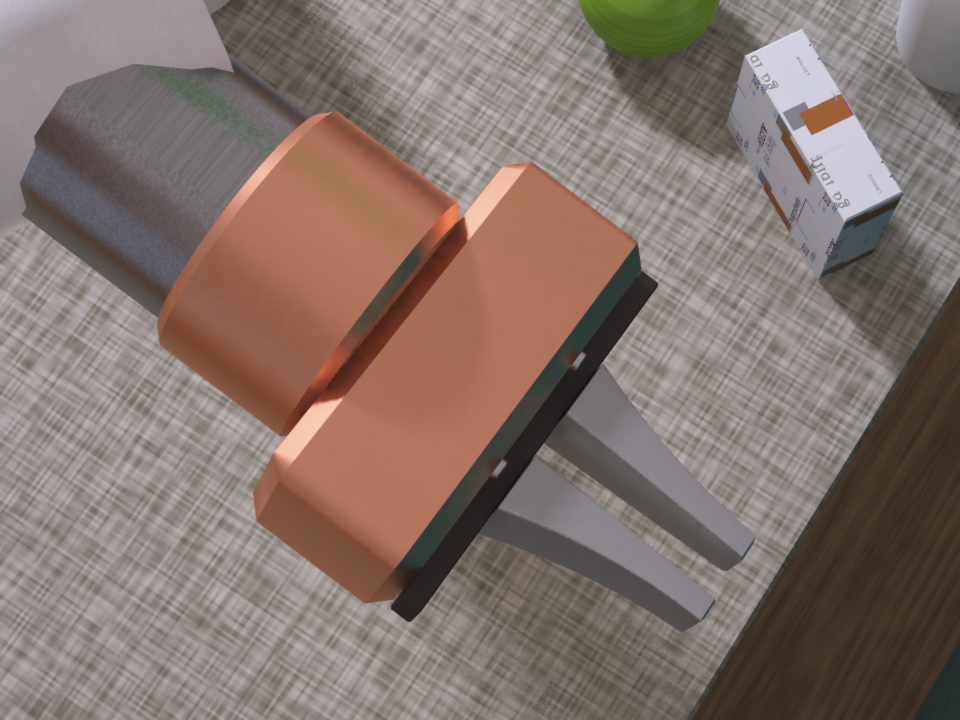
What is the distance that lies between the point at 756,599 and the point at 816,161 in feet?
0.600

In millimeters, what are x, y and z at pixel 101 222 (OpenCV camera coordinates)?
(-86, -31, 465)

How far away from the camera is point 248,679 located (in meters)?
0.840

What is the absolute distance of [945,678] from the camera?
1461 millimetres

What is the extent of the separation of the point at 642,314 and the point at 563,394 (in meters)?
0.403

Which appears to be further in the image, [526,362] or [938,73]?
[938,73]

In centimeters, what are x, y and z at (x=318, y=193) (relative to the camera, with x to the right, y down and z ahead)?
(-3.6, -3.7, 45.7)

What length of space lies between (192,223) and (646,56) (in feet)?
1.560

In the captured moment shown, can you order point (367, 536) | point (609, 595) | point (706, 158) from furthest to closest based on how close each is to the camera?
point (706, 158) > point (609, 595) > point (367, 536)

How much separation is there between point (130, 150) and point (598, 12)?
0.459 m

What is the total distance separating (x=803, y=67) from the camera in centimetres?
84.2

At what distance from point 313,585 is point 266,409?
0.390 m

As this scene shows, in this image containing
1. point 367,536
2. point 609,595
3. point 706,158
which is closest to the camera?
point 367,536

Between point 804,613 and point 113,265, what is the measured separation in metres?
1.123

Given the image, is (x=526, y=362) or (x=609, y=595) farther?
(x=609, y=595)

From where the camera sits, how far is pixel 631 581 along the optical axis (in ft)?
1.567

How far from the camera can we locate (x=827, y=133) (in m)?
0.833

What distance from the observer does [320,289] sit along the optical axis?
1.485 ft

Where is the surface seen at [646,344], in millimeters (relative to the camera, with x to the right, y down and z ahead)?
(72, -7, 882)

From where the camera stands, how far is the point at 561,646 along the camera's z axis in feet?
2.768

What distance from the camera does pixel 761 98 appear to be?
33.44 inches

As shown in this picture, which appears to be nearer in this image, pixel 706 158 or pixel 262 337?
pixel 262 337

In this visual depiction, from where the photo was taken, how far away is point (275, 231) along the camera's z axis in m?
0.453
